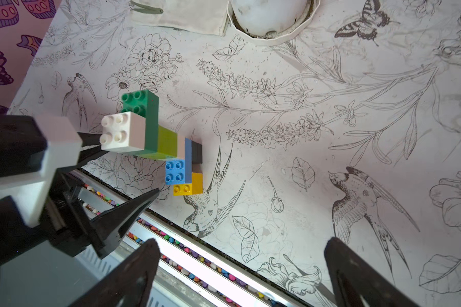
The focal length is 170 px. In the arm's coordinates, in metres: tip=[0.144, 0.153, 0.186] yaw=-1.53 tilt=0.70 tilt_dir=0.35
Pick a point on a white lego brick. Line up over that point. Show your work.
White lego brick: at (123, 126)
Where the gripper would land: (271, 209)
Error right in the image ≈ -0.123 m
Error up in the image ≈ 0.082 m
Image right, in the arm's axes = (cos(yaw), sin(yaw)) = (cos(-1.53), sin(-1.53)) = (0.041, -0.999)
Image up, in the arm's axes = (-sin(yaw), cos(yaw)) = (0.999, 0.041)
Move = error right · image right + error up · image up = -0.123 · (0.041, -0.999) + 0.082 · (0.999, 0.041) = (0.077, 0.126) m
Target = tip + move = (0.144, 0.153) + (0.077, 0.126) = (0.221, 0.279) m
Distance to move = √(0.077² + 0.126²) = 0.148 m
Lined up before moving (within 0.02 m)? 0.148 ≥ 0.02, so no
